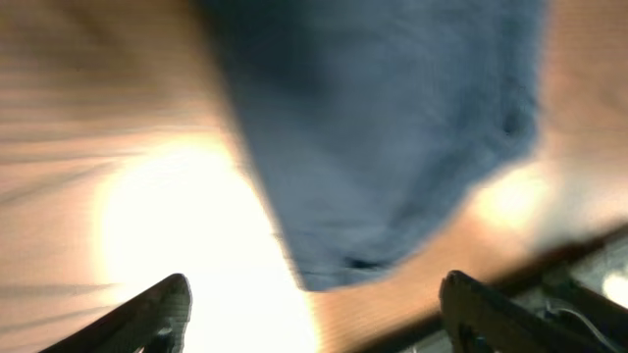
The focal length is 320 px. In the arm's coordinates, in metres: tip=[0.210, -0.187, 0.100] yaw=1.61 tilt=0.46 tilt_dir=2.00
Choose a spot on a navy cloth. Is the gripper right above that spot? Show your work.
Navy cloth: at (383, 86)
Where the gripper would land: (237, 185)
Offset right in the picture ≈ 0.100 m
Offset up in the picture ≈ 0.057 m
Picture right, in the arm's axes = (cos(yaw), sin(yaw)) = (cos(1.61), sin(1.61)) = (-0.039, 0.999)
Picture up, in the arm's axes = (-sin(yaw), cos(yaw)) = (-0.999, -0.039)
Move = offset right × picture right + offset up × picture up = 0.100 × (-0.039, 0.999) + 0.057 × (-0.999, -0.039) = (-0.061, 0.098) m
Goal = tip + move = (0.210, -0.187) + (-0.061, 0.098) = (0.149, -0.089) m
Distance to move = √((-0.061)² + 0.098²) = 0.115 m
Lined up (within 0.02 m)? 0.115 ≥ 0.02, so no
